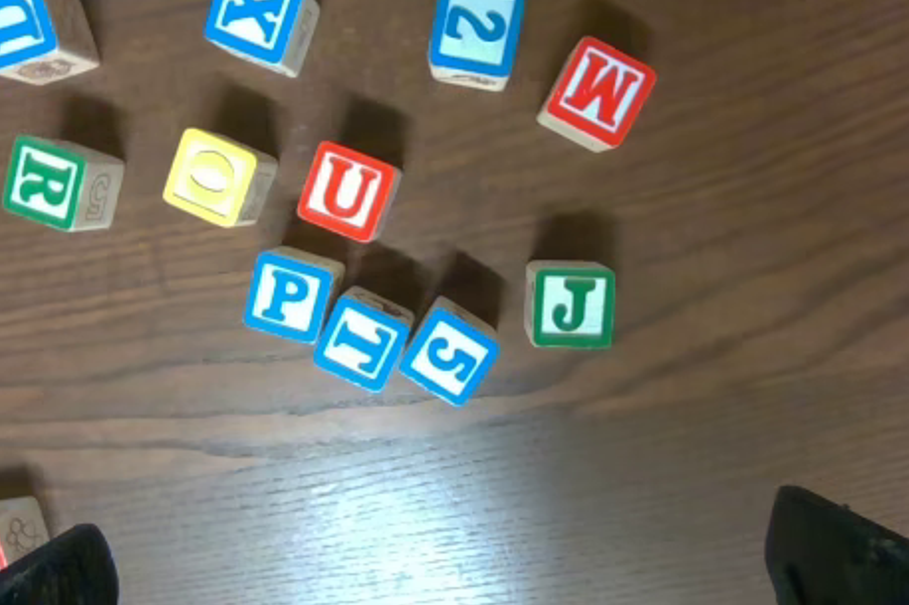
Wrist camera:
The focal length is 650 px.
Is the green cube at pixel (568,284) positioned to the left or right of the gripper in this frame? -> Right.
Gripper needs to face the blue cube at pixel (475,38). What's the shift across and up/down (mm)? A rough figure will do. Don't use digits. -> Right by nineteen millimetres and up by sixty-nine millimetres.
Say whether the blue block at pixel (453,350) is less than 360 millimetres from the pincer tips. Reply YES or NO. -> YES.
Forward gap along the approach axis between gripper tips and the green cube at pixel (568,284) (mm)? A rough figure will do. Don't use digits. -> One hundred fifty-five millimetres.
Along the tool's pointing axis, how far past the tip is the blue cube at pixel (475,38) (mm)? A rough figure will do. Don't use digits. -> One hundred seventy-seven millimetres.
